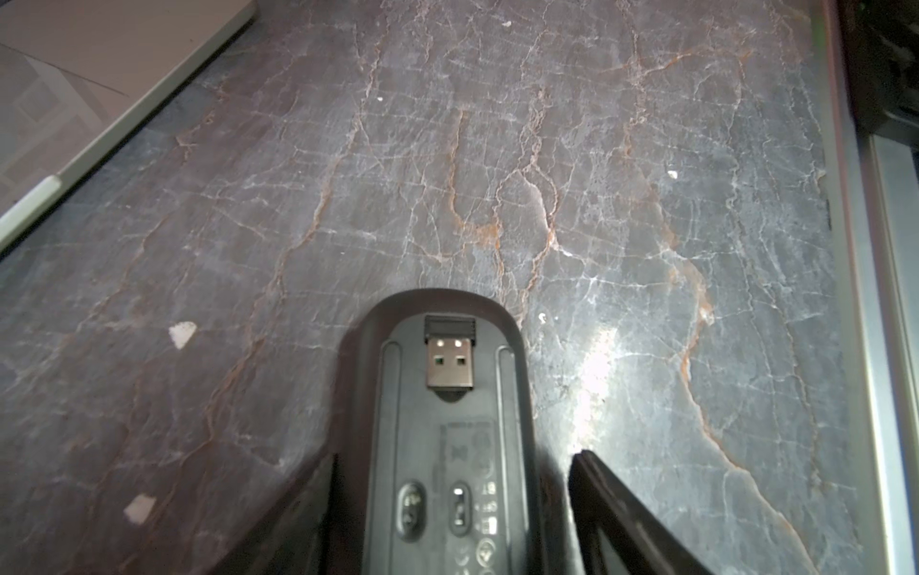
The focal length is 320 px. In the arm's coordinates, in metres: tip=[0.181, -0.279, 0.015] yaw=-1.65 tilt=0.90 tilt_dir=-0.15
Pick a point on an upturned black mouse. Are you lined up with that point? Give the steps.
Upturned black mouse: at (448, 448)
Where the gripper would land if lowered vertically: (457, 467)
Gap right in the picture ≈ -0.003 m
Gap up in the picture ≈ 0.005 m
Picture right, in the arm's axes = (cos(yaw), sin(yaw)) = (cos(-1.65), sin(-1.65)) = (-0.079, -0.997)
Picture up, in the arm's axes = (-sin(yaw), cos(yaw)) = (0.997, -0.079)
Move = gap right * picture right + gap up * picture up = -0.003 * (-0.079, -0.997) + 0.005 * (0.997, -0.079) = (0.005, 0.003) m
Target = tip + move = (0.181, -0.279) + (0.005, 0.003) = (0.186, -0.276) m
Length of the move = sqrt(0.005^2 + 0.003^2) = 0.006 m
Lined up (within 0.02 m)? 0.006 < 0.02, so yes
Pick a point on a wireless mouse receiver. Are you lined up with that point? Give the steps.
Wireless mouse receiver: at (449, 358)
Where the gripper would land if lowered vertically: (457, 467)
Gap right in the picture ≈ -0.003 m
Gap up in the picture ≈ 0.026 m
Picture right, in the arm's axes = (cos(yaw), sin(yaw)) = (cos(-1.65), sin(-1.65)) = (-0.079, -0.997)
Picture up, in the arm's axes = (-sin(yaw), cos(yaw)) = (0.997, -0.079)
Move = gap right * picture right + gap up * picture up = -0.003 * (-0.079, -0.997) + 0.026 * (0.997, -0.079) = (0.026, 0.001) m
Target = tip + move = (0.181, -0.279) + (0.026, 0.001) = (0.207, -0.278) m
Length of the move = sqrt(0.026^2 + 0.001^2) = 0.026 m
Lined up (within 0.02 m)? 0.026 >= 0.02, so no
